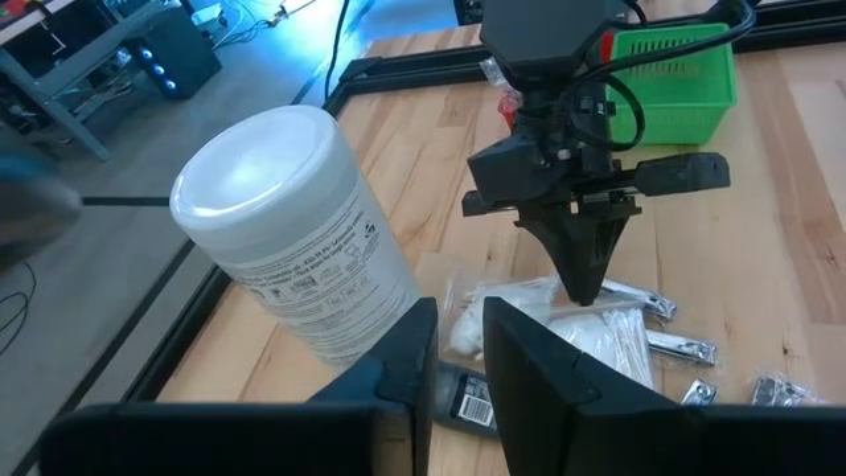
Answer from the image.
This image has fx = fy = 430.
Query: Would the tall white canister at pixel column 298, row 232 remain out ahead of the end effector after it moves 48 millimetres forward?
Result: yes
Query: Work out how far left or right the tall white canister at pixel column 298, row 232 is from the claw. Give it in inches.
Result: left 3.1 inches
